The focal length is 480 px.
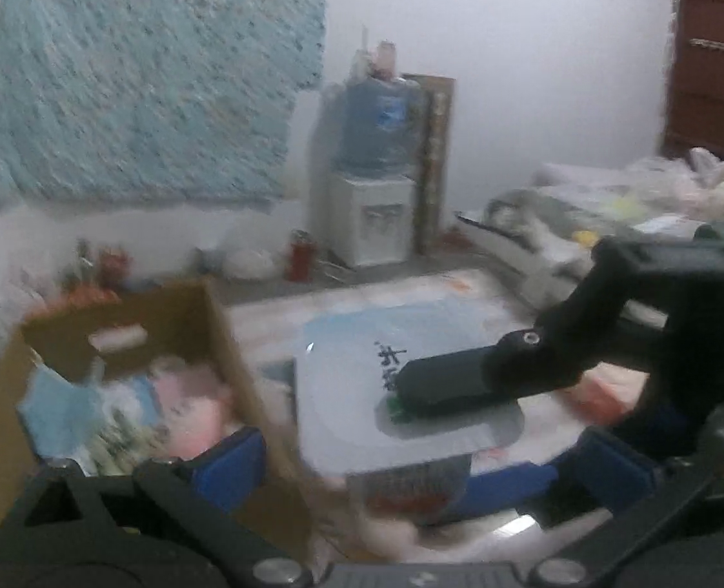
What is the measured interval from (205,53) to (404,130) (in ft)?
2.807

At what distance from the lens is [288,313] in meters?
0.750

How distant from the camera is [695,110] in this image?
2.260m

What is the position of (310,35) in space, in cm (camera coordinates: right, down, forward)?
(-23.4, -103.7, 174.0)

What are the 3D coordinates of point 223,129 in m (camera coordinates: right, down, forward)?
(-0.559, -0.649, 1.783)

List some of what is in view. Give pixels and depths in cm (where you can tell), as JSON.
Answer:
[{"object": "cardboard box", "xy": [114, 343], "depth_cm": 58.7}, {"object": "brown door", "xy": [721, 66], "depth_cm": 199.8}, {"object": "water dispenser", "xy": [375, 188]}, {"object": "teal cloth", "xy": [153, 59], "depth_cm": 154.6}]

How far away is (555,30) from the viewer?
203.1 cm

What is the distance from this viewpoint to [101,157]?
1607 millimetres

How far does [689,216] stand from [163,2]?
71.78 inches

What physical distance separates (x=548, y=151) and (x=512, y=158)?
25.1 cm

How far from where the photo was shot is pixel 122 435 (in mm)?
451

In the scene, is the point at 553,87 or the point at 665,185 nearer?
the point at 665,185

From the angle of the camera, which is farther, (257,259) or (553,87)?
(553,87)

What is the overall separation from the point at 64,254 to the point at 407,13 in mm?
1715

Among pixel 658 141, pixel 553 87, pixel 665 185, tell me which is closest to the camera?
pixel 665 185

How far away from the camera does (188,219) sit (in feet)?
6.165

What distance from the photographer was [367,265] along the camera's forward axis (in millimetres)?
2025

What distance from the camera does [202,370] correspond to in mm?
582
